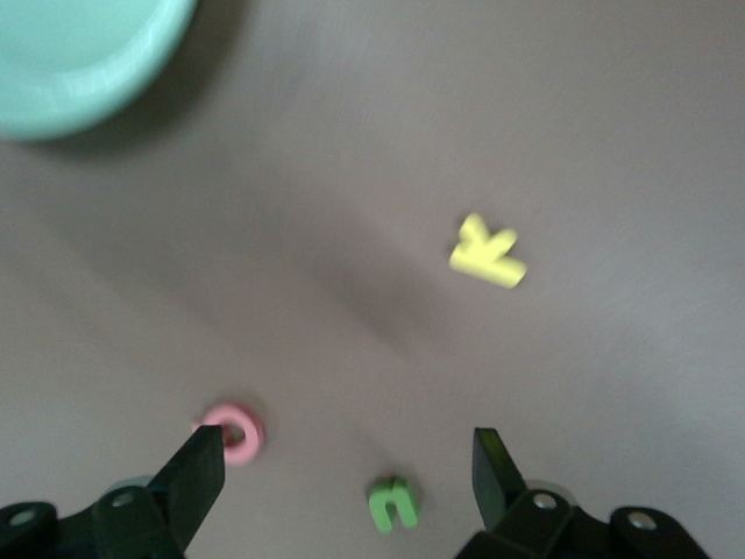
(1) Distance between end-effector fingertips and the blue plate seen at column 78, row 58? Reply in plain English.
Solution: It measures 22.9 centimeters.
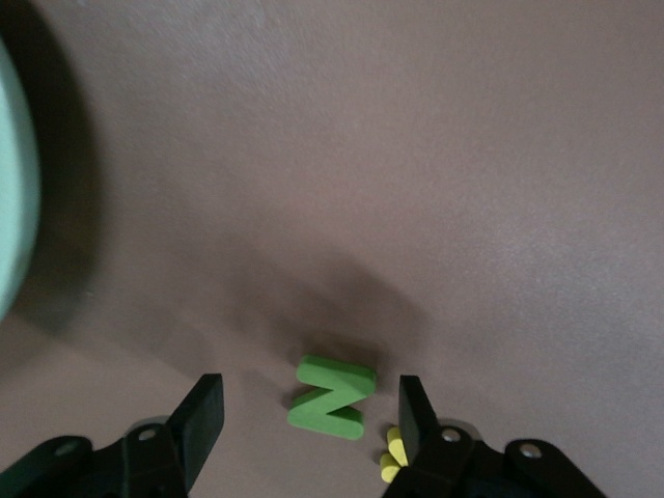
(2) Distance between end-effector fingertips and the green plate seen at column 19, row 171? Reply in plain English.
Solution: It measures 13.1 centimeters.
